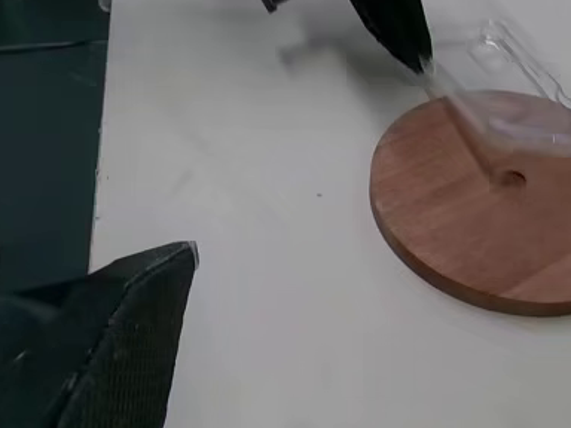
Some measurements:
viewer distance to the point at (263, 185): 29.6 centimeters
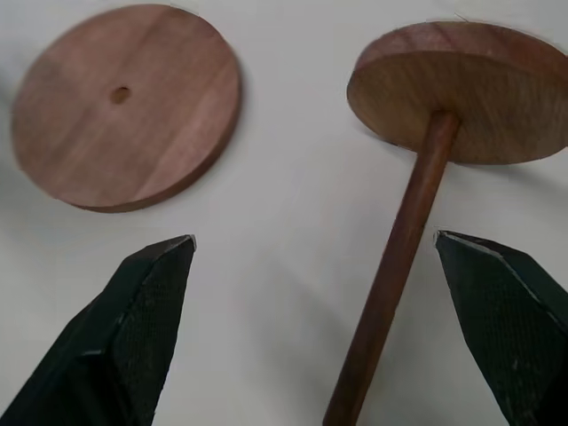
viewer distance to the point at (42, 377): 5.4 centimeters
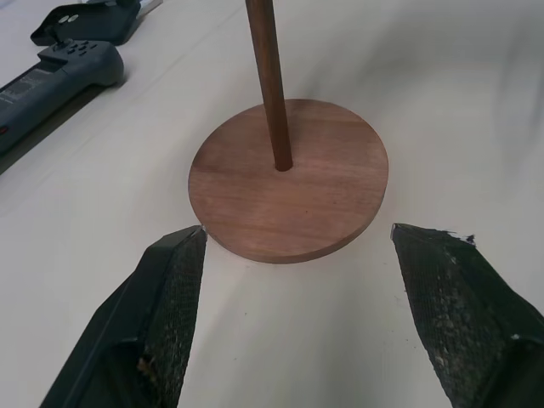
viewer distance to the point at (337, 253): 20.4 centimeters
